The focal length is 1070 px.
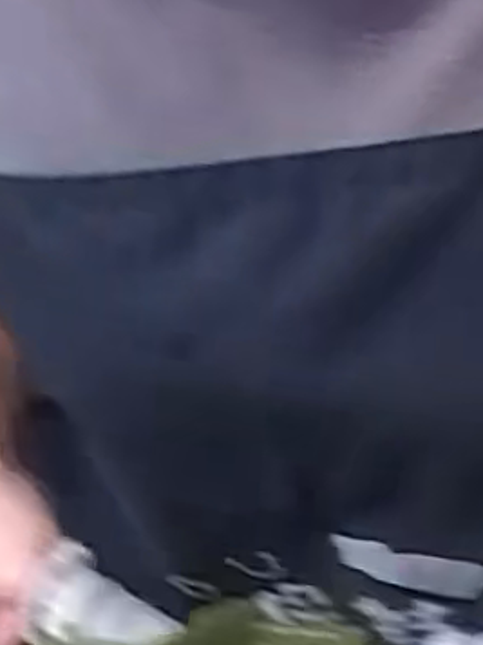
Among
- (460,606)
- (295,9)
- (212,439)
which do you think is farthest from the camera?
(460,606)

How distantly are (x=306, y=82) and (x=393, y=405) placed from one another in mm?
72

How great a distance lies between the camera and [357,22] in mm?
199

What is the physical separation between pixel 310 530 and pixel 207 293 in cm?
8.9

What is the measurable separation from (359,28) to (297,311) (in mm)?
60

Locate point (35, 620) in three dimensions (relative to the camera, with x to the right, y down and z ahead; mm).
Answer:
(-64, 93, 329)

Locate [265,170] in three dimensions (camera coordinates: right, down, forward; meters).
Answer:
(0.005, -0.030, 0.220)

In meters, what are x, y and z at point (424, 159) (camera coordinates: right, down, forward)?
(0.035, -0.030, 0.207)

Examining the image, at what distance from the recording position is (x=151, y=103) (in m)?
0.226

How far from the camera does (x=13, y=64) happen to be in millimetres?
241

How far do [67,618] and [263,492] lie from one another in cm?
9.2

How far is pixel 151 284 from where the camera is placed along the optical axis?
0.243m

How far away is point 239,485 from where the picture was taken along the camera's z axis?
0.282 metres

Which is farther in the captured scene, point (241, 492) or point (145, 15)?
point (241, 492)

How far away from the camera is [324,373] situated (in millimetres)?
238

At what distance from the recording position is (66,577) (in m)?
0.334

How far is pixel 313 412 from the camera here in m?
0.247

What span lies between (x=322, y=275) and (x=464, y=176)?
1.47 inches

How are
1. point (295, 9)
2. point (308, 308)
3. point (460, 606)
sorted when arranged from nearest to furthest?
point (295, 9)
point (308, 308)
point (460, 606)

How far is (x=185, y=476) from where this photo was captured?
28.7 cm

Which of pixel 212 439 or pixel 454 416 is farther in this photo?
pixel 212 439

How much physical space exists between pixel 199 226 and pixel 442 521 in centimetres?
9.8

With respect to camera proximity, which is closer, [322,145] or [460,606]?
[322,145]
